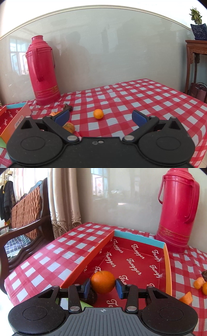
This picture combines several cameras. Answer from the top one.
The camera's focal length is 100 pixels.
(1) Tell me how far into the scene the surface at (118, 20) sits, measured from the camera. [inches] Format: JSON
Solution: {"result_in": 20.3}
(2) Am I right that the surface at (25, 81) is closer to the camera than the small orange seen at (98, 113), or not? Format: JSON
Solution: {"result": false}
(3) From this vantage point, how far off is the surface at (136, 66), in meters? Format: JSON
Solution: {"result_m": 0.625}
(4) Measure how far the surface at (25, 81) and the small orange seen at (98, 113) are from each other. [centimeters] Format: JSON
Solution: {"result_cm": 56.5}
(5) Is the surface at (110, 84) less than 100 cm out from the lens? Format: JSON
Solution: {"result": true}
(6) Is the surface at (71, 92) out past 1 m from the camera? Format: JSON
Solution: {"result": false}
